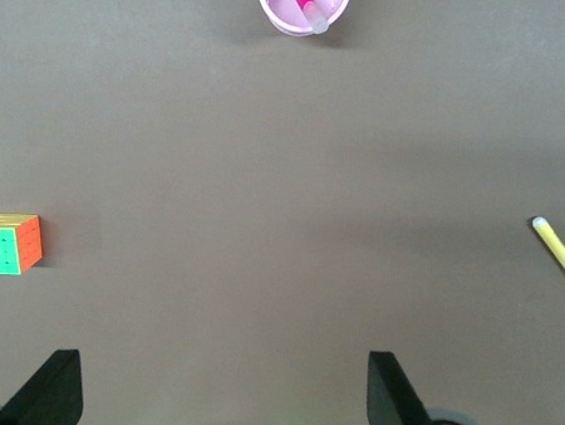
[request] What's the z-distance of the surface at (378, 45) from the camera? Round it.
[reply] 56cm
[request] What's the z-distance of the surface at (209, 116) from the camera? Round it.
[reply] 58cm
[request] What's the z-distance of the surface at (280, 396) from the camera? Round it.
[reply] 69cm
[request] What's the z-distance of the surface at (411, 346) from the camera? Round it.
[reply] 67cm
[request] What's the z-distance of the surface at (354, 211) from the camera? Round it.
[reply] 61cm
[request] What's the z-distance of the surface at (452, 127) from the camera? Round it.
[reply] 59cm
